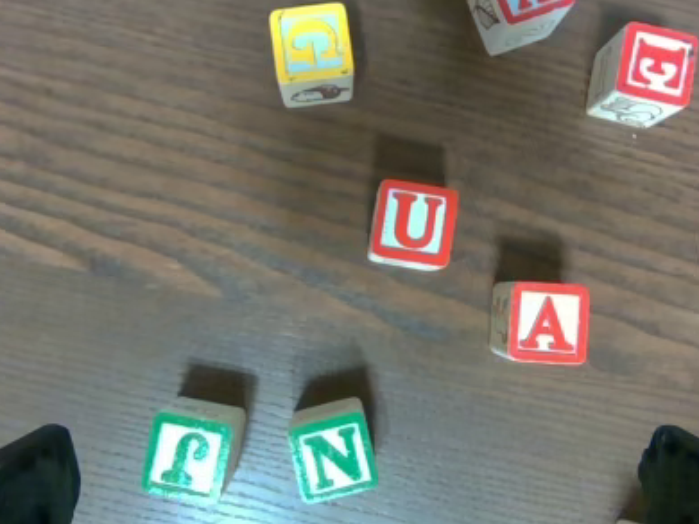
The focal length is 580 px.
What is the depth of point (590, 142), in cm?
25.8
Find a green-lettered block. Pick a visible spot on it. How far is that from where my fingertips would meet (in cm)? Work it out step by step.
Where the fingertips would meet: pixel (347, 462), depth ≈ 9.5 cm
Green-lettered block: pixel (332, 445), depth ≈ 21.6 cm
Forward = object depth − fingertip depth = 21.6 − 9.5 = 12.1 cm
Right of the fingertips ≈ -0.7 cm
Down from the fingertips ≈ 3.6 cm
Straight-line distance = √(forward² + right² + down²) = √(12.1² + (-0.7)² + 3.6²) = 12.6 cm
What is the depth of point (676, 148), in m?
0.259
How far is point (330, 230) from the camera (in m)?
0.253
